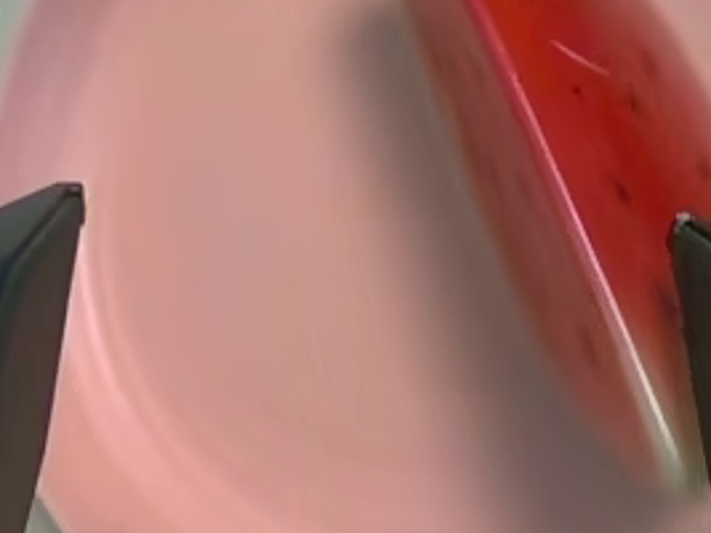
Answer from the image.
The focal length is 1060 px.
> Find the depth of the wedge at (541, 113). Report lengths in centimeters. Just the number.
14.6
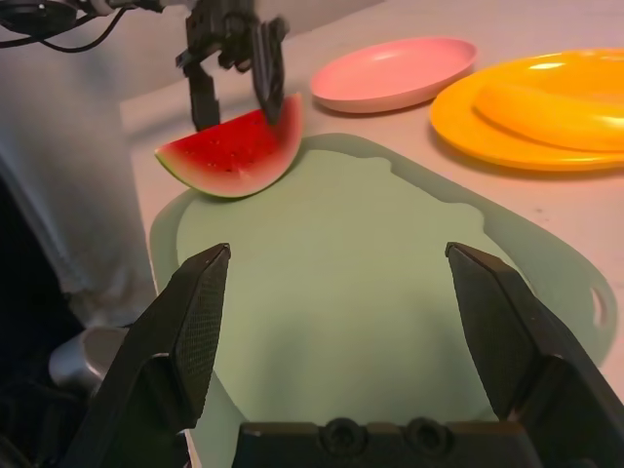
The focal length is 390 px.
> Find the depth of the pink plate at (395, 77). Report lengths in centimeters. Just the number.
43.8
